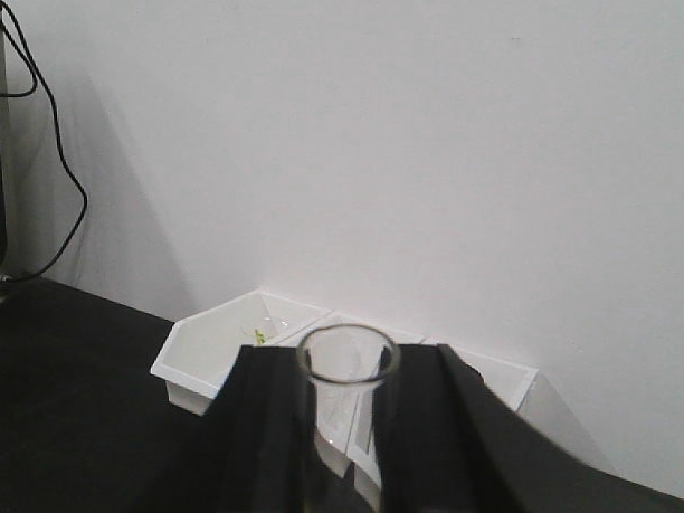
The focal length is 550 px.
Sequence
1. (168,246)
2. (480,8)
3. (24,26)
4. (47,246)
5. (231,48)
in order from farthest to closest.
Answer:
(47,246) → (24,26) → (168,246) → (231,48) → (480,8)

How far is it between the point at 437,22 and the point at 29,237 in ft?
3.438

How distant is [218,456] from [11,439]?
77.2 centimetres

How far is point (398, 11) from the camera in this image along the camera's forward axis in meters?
0.743

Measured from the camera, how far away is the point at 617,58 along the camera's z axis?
0.627 m

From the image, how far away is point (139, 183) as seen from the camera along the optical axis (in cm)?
106.9

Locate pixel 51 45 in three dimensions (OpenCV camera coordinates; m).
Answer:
(-0.587, -0.429, 1.115)

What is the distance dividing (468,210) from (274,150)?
0.335 metres

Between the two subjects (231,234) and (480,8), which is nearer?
(480,8)

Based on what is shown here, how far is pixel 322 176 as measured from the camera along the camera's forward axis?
2.806 ft

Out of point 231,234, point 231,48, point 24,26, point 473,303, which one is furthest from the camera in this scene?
point 24,26

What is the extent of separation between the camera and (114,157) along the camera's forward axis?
3.571 ft

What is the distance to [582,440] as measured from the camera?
0.734 metres

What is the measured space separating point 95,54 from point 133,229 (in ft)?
1.129

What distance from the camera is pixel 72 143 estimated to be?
1.145m

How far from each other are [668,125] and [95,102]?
98.2 centimetres

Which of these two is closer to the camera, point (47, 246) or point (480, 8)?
point (480, 8)

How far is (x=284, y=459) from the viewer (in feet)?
0.278

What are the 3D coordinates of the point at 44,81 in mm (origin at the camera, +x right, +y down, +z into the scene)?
(-602, -356, 1115)

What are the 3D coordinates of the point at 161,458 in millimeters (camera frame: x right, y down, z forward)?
(-221, 248, 692)

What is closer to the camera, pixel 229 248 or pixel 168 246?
pixel 229 248

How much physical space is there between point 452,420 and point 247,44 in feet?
2.887

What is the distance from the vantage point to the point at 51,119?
1.156m
